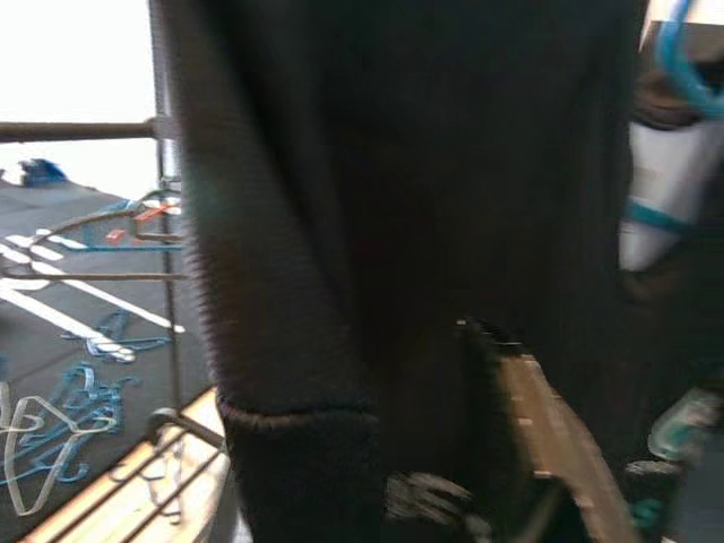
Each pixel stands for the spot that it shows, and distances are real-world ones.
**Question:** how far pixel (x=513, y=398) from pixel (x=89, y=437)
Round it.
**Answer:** 45 inches.

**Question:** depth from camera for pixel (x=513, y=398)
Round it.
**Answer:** 3 inches.

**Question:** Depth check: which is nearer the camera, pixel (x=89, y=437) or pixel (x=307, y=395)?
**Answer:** Pixel (x=307, y=395).

